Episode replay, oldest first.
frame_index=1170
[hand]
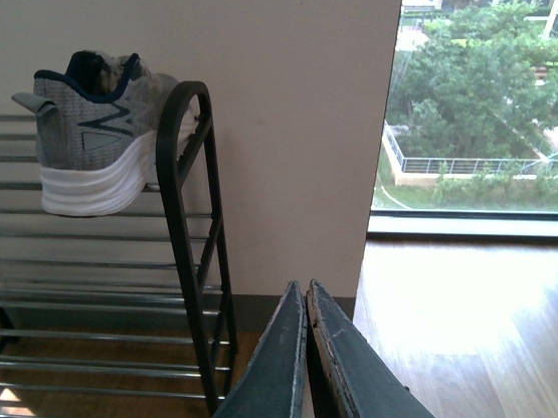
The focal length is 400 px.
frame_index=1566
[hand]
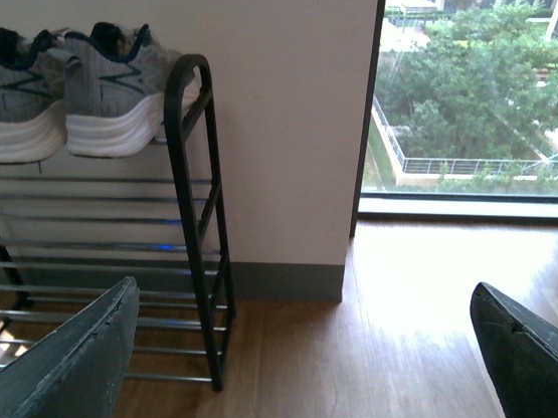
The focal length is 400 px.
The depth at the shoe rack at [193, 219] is 45.6 cm.
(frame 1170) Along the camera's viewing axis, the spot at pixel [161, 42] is 45.6 cm out.
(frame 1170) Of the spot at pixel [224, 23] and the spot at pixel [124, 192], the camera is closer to the spot at pixel [124, 192].
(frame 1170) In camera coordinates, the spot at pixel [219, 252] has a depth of 62.9 cm.
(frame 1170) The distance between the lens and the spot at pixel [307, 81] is 48.4 cm.
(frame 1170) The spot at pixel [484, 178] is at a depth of 109.5 cm.
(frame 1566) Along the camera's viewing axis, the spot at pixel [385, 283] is 94.0 cm out.
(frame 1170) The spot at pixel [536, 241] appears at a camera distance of 111.0 cm.
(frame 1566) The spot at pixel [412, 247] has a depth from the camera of 104.8 cm.
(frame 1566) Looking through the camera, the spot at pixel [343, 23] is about 54.1 cm away.
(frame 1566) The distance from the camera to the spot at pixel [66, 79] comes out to 38.6 cm.
